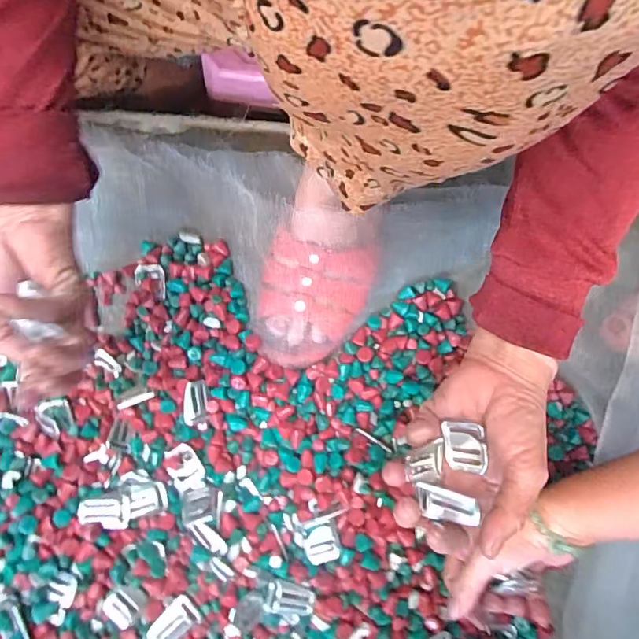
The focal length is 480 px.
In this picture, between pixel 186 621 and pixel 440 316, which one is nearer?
pixel 186 621

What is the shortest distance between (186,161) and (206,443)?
27.2 cm

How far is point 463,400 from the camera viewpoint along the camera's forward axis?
0.319 metres

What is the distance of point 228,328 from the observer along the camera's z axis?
1.487 ft

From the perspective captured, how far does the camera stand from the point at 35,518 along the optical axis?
0.400 meters

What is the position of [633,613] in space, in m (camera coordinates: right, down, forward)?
(0.241, 0.225, 0.367)

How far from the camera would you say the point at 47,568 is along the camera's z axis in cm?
38.7

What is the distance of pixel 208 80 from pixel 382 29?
0.471 metres

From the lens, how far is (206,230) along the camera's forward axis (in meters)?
0.476

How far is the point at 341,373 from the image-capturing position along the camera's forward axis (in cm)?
44.9

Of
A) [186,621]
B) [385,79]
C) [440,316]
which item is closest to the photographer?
[385,79]

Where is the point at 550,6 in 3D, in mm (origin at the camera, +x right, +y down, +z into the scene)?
(44, -59, 91)

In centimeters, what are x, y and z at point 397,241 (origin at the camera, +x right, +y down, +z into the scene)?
(7.3, -7.3, 45.0)

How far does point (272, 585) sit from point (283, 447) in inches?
4.43

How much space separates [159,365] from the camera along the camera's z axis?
1.512 feet

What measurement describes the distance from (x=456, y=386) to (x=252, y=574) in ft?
0.776

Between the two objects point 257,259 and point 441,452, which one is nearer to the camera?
point 441,452

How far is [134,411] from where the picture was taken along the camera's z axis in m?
0.451

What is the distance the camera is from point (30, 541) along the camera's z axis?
394 millimetres

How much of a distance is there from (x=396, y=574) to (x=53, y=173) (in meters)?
0.409

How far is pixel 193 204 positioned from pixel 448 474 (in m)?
0.341

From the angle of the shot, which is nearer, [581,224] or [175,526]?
[581,224]

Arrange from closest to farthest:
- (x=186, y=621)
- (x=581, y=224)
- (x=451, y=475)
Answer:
(x=581, y=224), (x=451, y=475), (x=186, y=621)
